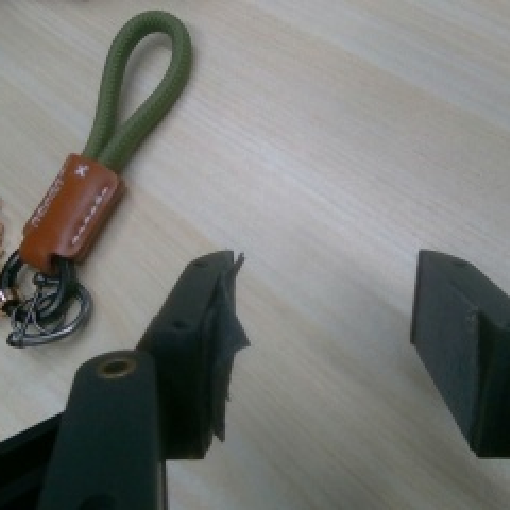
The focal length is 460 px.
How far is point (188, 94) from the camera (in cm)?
16.9
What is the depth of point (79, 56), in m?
0.186
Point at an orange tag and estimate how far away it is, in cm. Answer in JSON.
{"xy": [66, 219], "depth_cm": 15.1}
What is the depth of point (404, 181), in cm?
14.2
